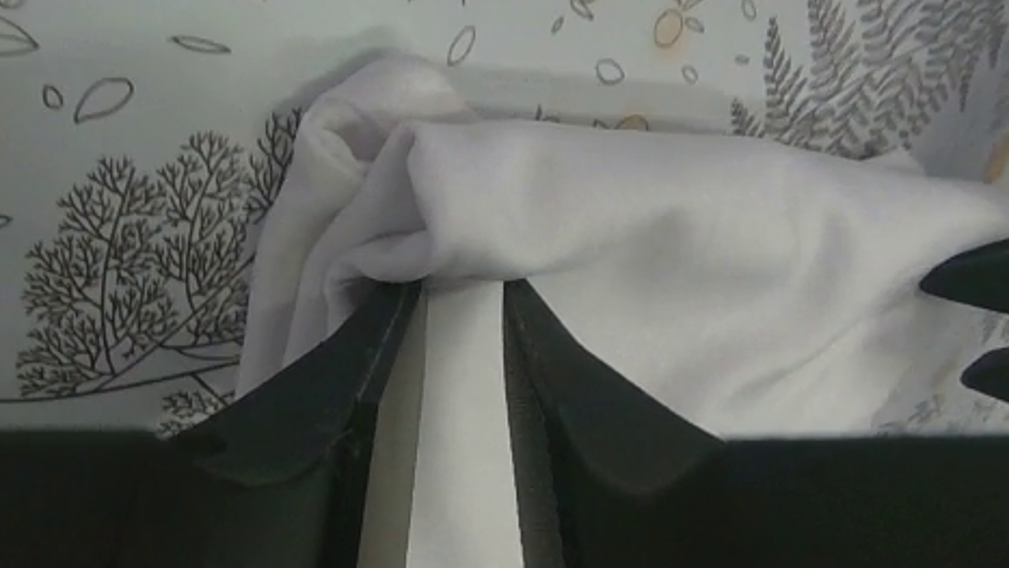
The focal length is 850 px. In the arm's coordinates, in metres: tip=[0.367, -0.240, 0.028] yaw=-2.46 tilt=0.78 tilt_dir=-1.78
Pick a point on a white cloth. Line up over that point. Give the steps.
White cloth: pixel (737, 273)
Where the gripper would land: (453, 289)
Offset right in the picture ≈ 0.065 m
Offset up in the picture ≈ -0.012 m
Picture right, in the arm's axes = (cos(yaw), sin(yaw)) = (cos(-2.46), sin(-2.46)) = (-0.777, -0.630)
Picture up, in the arm's axes = (-sin(yaw), cos(yaw)) = (0.630, -0.777)
Move = offset right · picture right + offset up · picture up = 0.065 · (-0.777, -0.630) + (-0.012) · (0.630, -0.777) = (-0.058, -0.032) m
Target = tip + move = (0.367, -0.240) + (-0.058, -0.032) = (0.309, -0.272) m
Distance to move = √((-0.058)² + (-0.032)²) = 0.066 m
Lined up to begin with (within 0.02 m)? 0.066 ≥ 0.02, so no
